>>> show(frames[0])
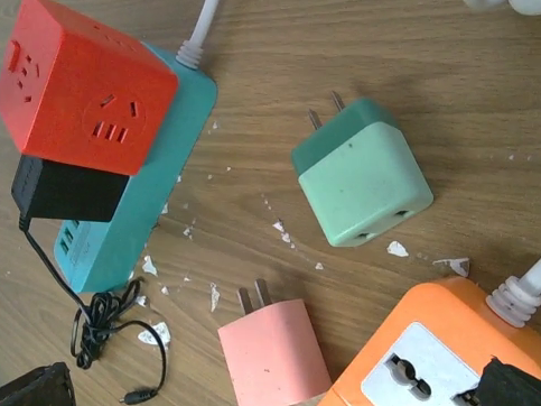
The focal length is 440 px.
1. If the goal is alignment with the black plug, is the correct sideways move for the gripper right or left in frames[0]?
left
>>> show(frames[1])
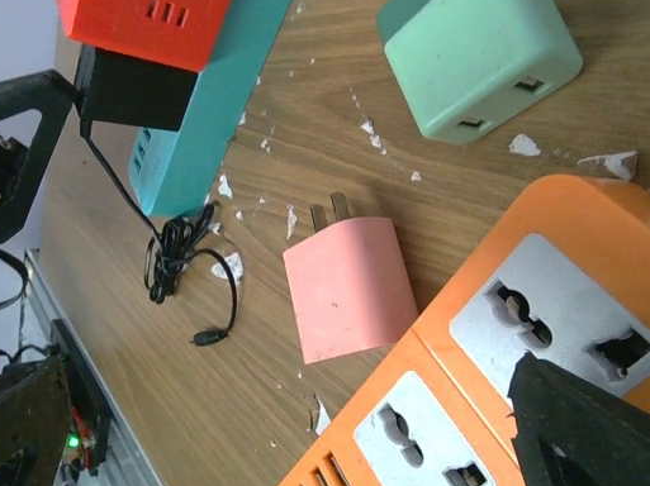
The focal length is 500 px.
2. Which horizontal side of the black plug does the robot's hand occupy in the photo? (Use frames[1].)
right
